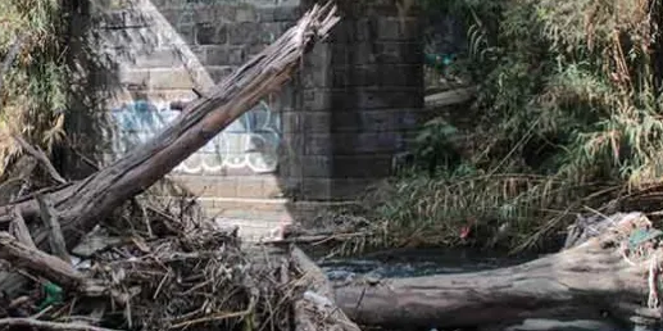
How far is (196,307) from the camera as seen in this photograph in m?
6.03

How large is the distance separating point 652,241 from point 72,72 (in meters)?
8.58

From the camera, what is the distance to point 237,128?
50.6 feet

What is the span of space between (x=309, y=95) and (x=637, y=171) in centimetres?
369

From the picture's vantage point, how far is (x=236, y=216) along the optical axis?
1551 cm

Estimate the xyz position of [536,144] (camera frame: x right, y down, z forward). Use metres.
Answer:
(2.06, -0.22, 14.06)

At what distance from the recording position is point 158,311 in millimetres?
5888

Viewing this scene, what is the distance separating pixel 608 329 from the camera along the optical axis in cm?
901

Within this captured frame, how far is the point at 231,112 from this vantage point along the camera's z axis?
729 centimetres

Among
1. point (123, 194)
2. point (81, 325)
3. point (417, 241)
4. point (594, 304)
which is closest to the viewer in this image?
point (81, 325)

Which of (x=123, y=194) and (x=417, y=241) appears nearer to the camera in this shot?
(x=123, y=194)

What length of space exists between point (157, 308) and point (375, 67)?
9026 mm

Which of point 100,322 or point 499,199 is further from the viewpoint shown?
point 499,199

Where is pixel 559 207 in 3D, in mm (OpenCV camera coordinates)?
(2135, 390, 13114)

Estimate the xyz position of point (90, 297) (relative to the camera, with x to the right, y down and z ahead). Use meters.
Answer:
(-1.04, 0.57, 5.79)

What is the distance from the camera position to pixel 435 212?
13333mm

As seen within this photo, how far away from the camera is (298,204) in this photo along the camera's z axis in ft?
49.2

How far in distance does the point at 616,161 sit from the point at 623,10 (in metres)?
1.42

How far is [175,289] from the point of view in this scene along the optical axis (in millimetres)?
5991

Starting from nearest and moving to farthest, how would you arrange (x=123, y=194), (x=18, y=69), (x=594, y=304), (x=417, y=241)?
1. (x=123, y=194)
2. (x=594, y=304)
3. (x=417, y=241)
4. (x=18, y=69)

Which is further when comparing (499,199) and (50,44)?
(50,44)

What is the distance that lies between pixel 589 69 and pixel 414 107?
6.66 ft

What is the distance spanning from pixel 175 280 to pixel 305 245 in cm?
776
